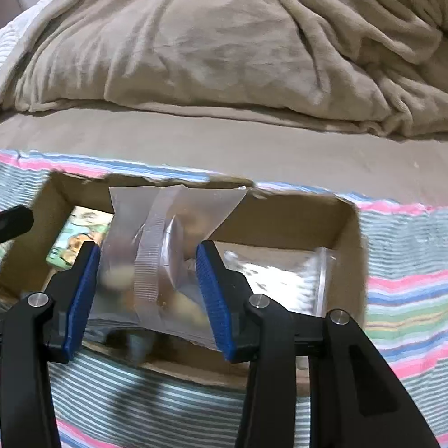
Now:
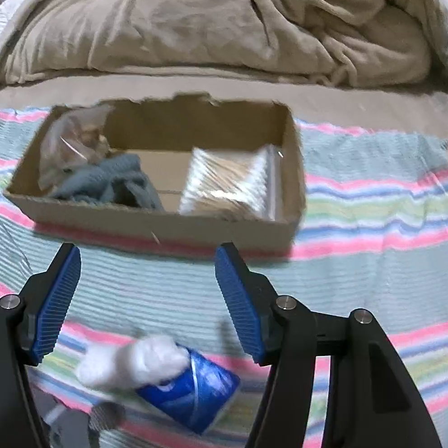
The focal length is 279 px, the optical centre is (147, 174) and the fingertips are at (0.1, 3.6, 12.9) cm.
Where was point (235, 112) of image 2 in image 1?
[285, 205]
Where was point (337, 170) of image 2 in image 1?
[389, 261]
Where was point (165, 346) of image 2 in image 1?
out of view
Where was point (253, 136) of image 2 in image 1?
[303, 233]
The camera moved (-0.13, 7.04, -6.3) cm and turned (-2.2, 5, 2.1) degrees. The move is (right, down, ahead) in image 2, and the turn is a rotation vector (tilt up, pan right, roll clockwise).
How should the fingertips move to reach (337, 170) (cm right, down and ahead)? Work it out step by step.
In image 1: (389, 261)
Lens distortion: too large to triangulate
Depth ~ 25.4 cm
Right of the camera ~ 20.9 cm
Down from the camera ~ -0.4 cm
Offset = (right, down, depth) - fingertips = (20.9, -0.4, 25.4) - (0.1, 3.6, 12.9) = (20.8, -4.0, 12.5) cm
Between the fingers? no
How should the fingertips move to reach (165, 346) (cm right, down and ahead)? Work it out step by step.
In image 1: out of view, so can't triangulate
Depth ~ 15.4 cm
Right of the camera ~ 1.2 cm
Down from the camera ~ 11.0 cm
Offset = (right, down, depth) - fingertips = (1.2, 11.0, 15.4) - (0.1, 3.6, 12.9) = (1.1, 7.4, 2.5) cm
Between the fingers? no
